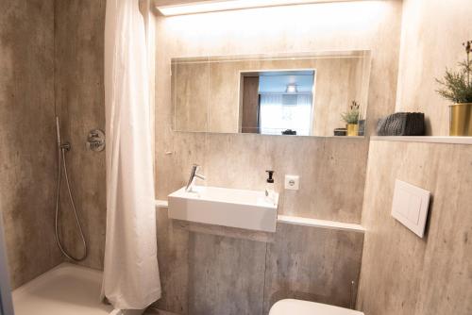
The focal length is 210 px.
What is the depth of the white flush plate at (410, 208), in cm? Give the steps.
Opposite edges: (396, 179), (422, 237)
Physical size ≈ 24.0 cm
Size in pixels = √((422 - 396)² + (237 - 179)²) = 64 px
Distance = focal length × physical size / size in pixels = 210 × 24.0 / 64 = 78.8 cm
